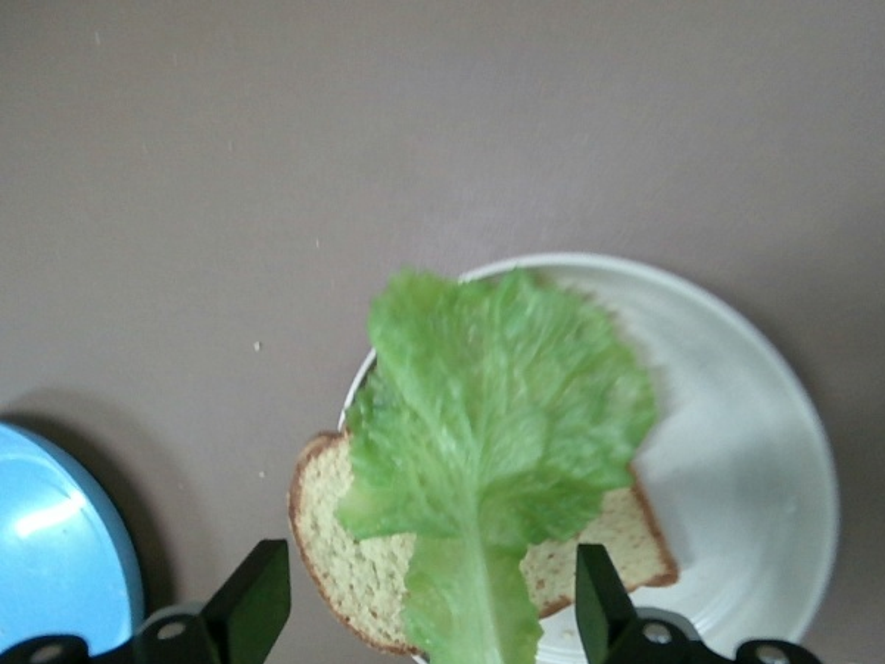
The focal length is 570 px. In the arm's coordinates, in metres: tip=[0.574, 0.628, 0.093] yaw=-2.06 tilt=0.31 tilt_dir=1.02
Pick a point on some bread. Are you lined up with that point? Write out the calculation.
Bread: pixel (345, 567)
Spot straight below the gripper: (475, 516)
Error right in the picture ≈ -0.063 m
Error up in the picture ≈ -0.036 m
Picture right, in the arm's axes = (cos(yaw), sin(yaw)) = (cos(-2.06), sin(-2.06)) = (-0.470, -0.883)
Picture up, in the arm's axes = (-sin(yaw), cos(yaw)) = (0.883, -0.470)
Move = error right × picture right + error up × picture up = -0.063 × (-0.470, -0.883) + (-0.036) × (0.883, -0.470) = (-0.002, 0.073) m
Target = tip + move = (0.574, 0.628) + (-0.002, 0.073) = (0.572, 0.701) m
Length of the move = √((-0.002)² + 0.073²) = 0.073 m
Lined up (within 0.02 m)? 0.073 ≥ 0.02, so no
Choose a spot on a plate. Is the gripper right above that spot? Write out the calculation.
Plate: pixel (753, 442)
Spot straight below the gripper: (475, 516)
Error right in the picture ≈ 0.096 m
Error up in the picture ≈ 0.020 m
Picture right, in the arm's axes = (cos(yaw), sin(yaw)) = (cos(-2.06), sin(-2.06)) = (-0.470, -0.883)
Picture up, in the arm's axes = (-sin(yaw), cos(yaw)) = (0.883, -0.470)
Move = error right × picture right + error up × picture up = 0.096 × (-0.470, -0.883) + 0.020 × (0.883, -0.470) = (-0.027, -0.094) m
Target = tip + move = (0.574, 0.628) + (-0.027, -0.094) = (0.547, 0.534) m
Length of the move = √((-0.027)² + (-0.094)²) = 0.098 m
Lined up (within 0.02 m)? 0.098 ≥ 0.02, so no
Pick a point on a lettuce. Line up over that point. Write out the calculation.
Lettuce: pixel (492, 414)
Spot straight below the gripper: (475, 516)
Error right in the picture ≈ 0.003 m
Error up in the picture ≈ 0.035 m
Picture right, in the arm's axes = (cos(yaw), sin(yaw)) = (cos(-2.06), sin(-2.06)) = (-0.470, -0.883)
Picture up, in the arm's axes = (-sin(yaw), cos(yaw)) = (0.883, -0.470)
Move = error right × picture right + error up × picture up = 0.003 × (-0.470, -0.883) + 0.035 × (0.883, -0.470) = (0.029, -0.019) m
Target = tip + move = (0.574, 0.628) + (0.029, -0.019) = (0.603, 0.609) m
Length of the move = √(0.029² + (-0.019)²) = 0.035 m
Lined up to begin with (within 0.02 m)? 0.035 ≥ 0.02, so no
